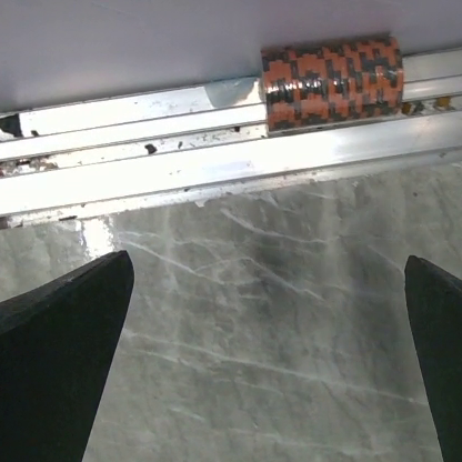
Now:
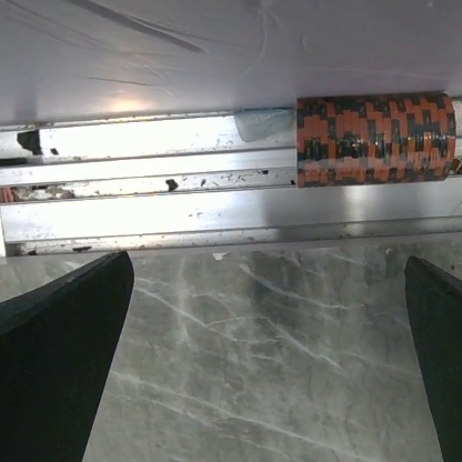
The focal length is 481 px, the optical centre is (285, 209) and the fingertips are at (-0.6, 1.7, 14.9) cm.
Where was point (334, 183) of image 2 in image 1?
[301, 123]
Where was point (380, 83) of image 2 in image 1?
[333, 33]
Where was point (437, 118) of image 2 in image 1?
[385, 54]
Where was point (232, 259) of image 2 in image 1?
[213, 205]
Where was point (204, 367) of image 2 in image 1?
[195, 312]
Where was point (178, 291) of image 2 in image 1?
[165, 241]
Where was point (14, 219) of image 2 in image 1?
[0, 193]
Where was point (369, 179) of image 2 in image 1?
[332, 115]
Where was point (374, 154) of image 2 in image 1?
[334, 91]
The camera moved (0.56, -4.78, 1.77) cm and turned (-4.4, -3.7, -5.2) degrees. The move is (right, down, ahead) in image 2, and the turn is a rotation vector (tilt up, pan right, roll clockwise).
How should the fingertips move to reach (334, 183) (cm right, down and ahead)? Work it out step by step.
In image 1: (301, 123)
Lens distortion: small
Without the rotation = (301, 123) rotated by (4.4, 3.7, 5.2) degrees = (342, 87)
Parallax in y = 87 - 183 = -96 px
Pixels from centre = 87 - 209 = -122 px
Depth = (focal length * move down - pixels from centre * move ahead) / parallax = (481 * (-4.78) - (-122) * 1.77) / (-96) = (-2299.18 - (-215.94)) / (-96) = -2083.24 / (-96) = 21.7 cm
Right of the camera = (x - centre x) * depth / focal length = (334 - 285) * 21.7 / 481 = 2.2 cm
Down from the camera = (y - centre y) * depth / focal length = (183 - 209) * 21.7 / 481 = -1.2 cm
From the fingertips = (right, down, depth) - fingertips = (2.2, -1.2, 21.7) - (-0.6, 1.7, 14.9) = (2.8, -2.9, 6.8) cm
Between the fingers? no
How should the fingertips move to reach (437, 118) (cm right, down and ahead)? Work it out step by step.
In image 1: (385, 54)
Lens distortion: small
Without the rotation = (385, 54) rotated by (4.4, 3.7, 5.2) degrees = (437, 21)
Parallax in y = 21 - 118 = -97 px
Pixels from centre = 21 - 209 = -188 px
Depth = (focal length * move down - pixels from centre * move ahead) / parallax = (481 * (-4.78) - (-188) * 1.77) / (-97) = (-2299.18 - (-332.76)) / (-97) = -1966.42 / (-97) = 20.3 cm
Right of the camera = (x - centre x) * depth / focal length = (437 - 285) * 20.3 / 481 = 6.4 cm
Down from the camera = (y - centre y) * depth / focal length = (118 - 209) * 20.3 / 481 = -3.8 cm
From the fingertips = (right, down, depth) - fingertips = (6.4, -3.8, 20.3) - (-0.6, 1.7, 14.9) = (7.0, -5.5, 5.4) cm
Between the fingers? no
